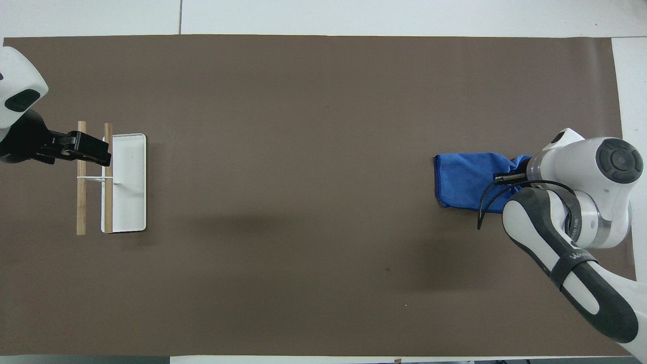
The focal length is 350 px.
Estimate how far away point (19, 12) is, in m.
0.919
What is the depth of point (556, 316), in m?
0.819
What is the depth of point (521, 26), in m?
0.910
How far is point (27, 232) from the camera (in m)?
0.845
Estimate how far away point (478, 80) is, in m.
0.885
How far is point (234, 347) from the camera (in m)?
0.813
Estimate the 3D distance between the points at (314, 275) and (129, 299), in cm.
43.9
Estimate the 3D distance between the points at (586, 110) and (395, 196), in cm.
53.7
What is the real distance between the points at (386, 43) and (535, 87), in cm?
39.4
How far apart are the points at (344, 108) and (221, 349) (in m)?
0.653
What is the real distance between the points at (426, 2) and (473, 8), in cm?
12.3
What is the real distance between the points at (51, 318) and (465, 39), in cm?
122.7
